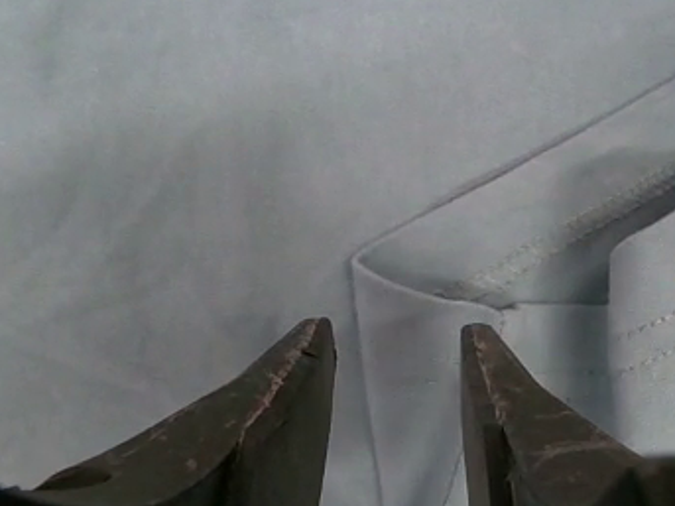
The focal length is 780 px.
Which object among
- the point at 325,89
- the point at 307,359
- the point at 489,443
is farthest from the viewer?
the point at 325,89

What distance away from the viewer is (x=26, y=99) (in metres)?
0.167

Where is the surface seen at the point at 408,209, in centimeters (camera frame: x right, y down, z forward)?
(1.7, -1.0, 17.8)

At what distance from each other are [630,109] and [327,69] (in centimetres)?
7.2

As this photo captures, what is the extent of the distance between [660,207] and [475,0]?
0.220 ft

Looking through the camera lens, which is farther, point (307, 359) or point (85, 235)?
point (85, 235)

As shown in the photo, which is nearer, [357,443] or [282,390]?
[282,390]

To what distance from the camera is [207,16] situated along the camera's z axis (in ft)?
0.551

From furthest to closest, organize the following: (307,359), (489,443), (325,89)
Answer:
(325,89) → (307,359) → (489,443)

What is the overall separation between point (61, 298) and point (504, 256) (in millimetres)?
99

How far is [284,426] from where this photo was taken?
0.105m

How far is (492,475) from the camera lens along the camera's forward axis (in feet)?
0.273

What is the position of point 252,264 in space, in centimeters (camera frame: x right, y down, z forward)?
(-1.8, 0.3, 17.6)

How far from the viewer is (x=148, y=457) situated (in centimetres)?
8.4

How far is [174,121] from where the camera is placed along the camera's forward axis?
6.71 inches

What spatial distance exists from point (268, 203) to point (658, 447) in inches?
4.06

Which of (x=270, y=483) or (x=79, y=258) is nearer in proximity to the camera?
(x=270, y=483)

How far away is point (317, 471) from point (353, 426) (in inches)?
1.85

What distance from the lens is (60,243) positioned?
17.2 centimetres

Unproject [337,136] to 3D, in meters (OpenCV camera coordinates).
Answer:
(0.000, -0.026, 0.174)

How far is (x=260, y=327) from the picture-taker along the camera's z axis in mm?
178

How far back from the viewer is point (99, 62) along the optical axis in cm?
16.8

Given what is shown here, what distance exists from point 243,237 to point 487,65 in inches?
2.66
